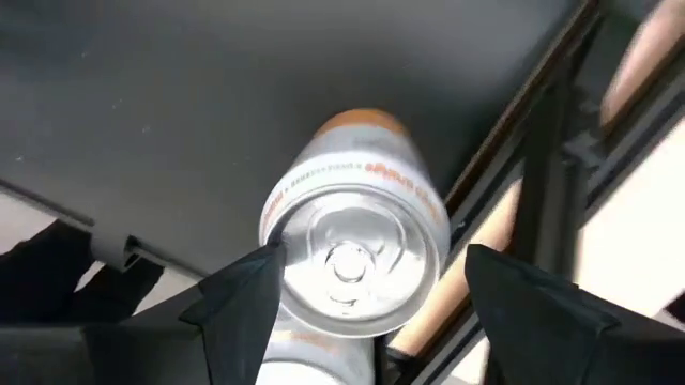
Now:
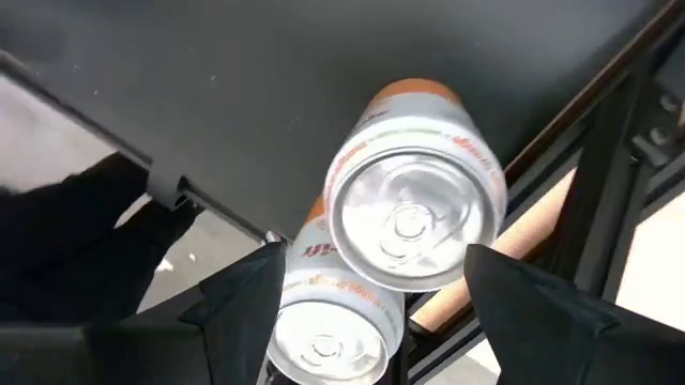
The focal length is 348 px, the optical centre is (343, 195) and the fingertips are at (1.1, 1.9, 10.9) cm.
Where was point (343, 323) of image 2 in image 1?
[306, 381]
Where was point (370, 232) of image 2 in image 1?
[313, 280]
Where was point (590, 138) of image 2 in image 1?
[528, 147]
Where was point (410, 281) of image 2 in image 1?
[368, 324]
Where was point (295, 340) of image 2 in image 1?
out of view
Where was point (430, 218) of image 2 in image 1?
[369, 256]
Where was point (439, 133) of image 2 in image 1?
[371, 168]
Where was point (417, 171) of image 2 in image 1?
[348, 209]
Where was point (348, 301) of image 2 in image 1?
[308, 355]
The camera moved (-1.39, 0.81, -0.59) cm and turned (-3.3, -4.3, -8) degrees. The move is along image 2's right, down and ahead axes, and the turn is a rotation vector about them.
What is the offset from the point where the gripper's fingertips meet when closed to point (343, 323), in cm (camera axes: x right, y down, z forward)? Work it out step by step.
In image 1: (306, 381)
Lens distortion: small
With the camera's turn undone = (306, 381) rotated by (3.3, 4.3, 8) degrees = (310, 350)
Disparity in x = 310 - 343 = -33 px
Pixels from centre = 310 - 343 = -33 px
Depth = (focal length · move right - pixels from centre · move ahead) / disparity = (348 · (-1.39) - (-33) · (-0.59)) / (-33) = (-483.72 - 19.47) / (-33) = -503.19 / (-33) = 15.2 cm
Right of the camera = (x - centre x) · depth / focal length = (343 - 343) · 15.2 / 348 = 0.0 cm
Down from the camera = (y - centre y) · depth / focal length = (323 - 195) · 15.2 / 348 = 5.6 cm
From the fingertips = (right, down, depth) - fingertips = (0.0, 5.6, 15.2) - (1.1, 1.9, 10.9) = (-1.1, 3.7, 4.3) cm
Between the fingers? no
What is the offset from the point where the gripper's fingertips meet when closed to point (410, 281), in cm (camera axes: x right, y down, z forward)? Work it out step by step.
In image 1: (368, 324)
Lens distortion: small
With the camera's turn undone = (368, 324) rotated by (3.3, 4.3, 8) degrees = (377, 306)
Disparity in x = 377 - 410 = -33 px
Pixels from centre = 377 - 343 = 34 px
Depth = (focal length · move right - pixels from centre · move ahead) / disparity = (348 · (-1.39) - 34 · (-0.59)) / (-33) = (-483.72 - (-20.06)) / (-33) = -463.66 / (-33) = 14.1 cm
Right of the camera = (x - centre x) · depth / focal length = (410 - 343) · 14.1 / 348 = 2.7 cm
Down from the camera = (y - centre y) · depth / focal length = (281 - 195) · 14.1 / 348 = 3.5 cm
From the fingertips = (right, down, depth) - fingertips = (2.7, 3.5, 14.1) - (1.1, 1.9, 10.9) = (1.6, 1.6, 3.2) cm
Between the fingers? no
